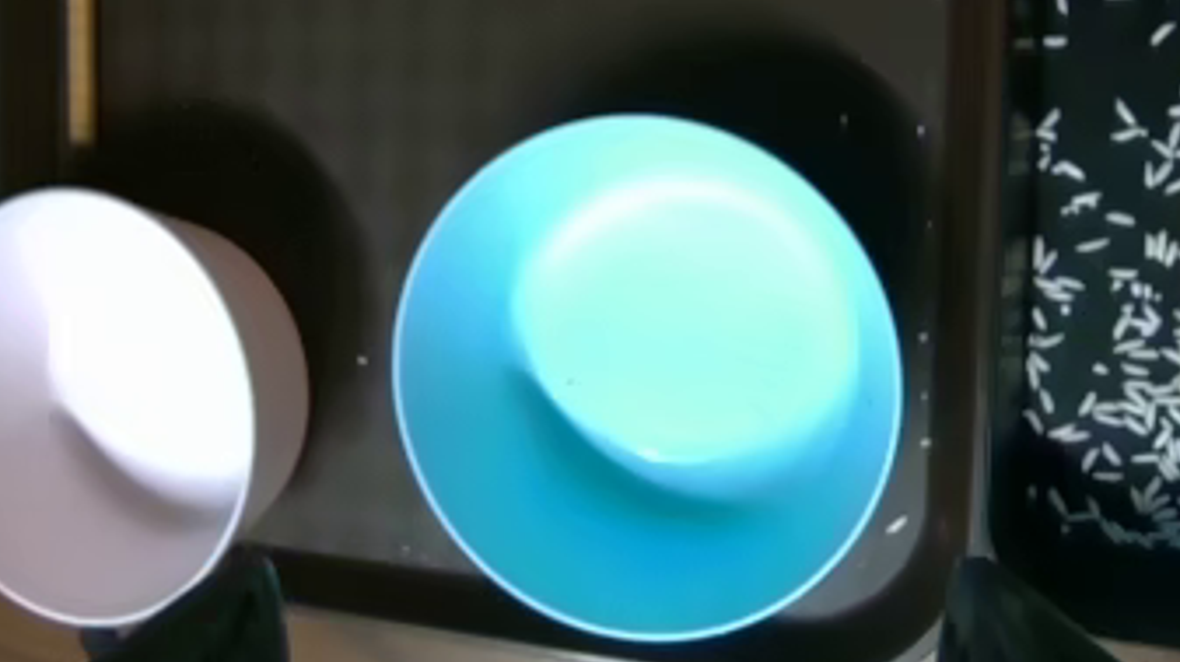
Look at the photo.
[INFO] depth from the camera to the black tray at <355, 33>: 328 millimeters
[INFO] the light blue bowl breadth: 123 millimeters
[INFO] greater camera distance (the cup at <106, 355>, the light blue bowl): the cup
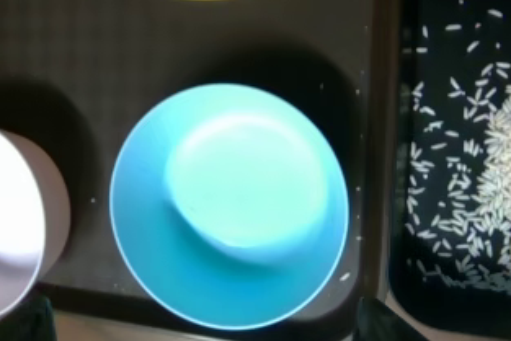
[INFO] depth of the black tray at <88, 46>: 328 millimeters
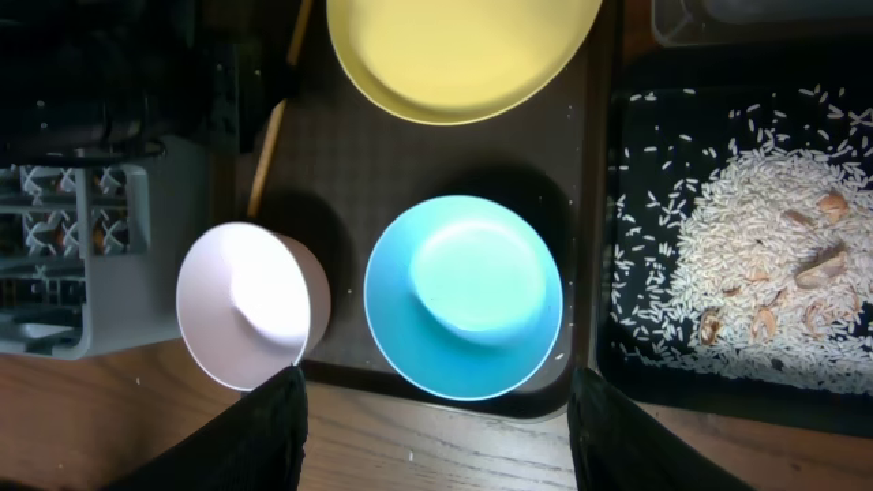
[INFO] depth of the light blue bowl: 299 millimeters
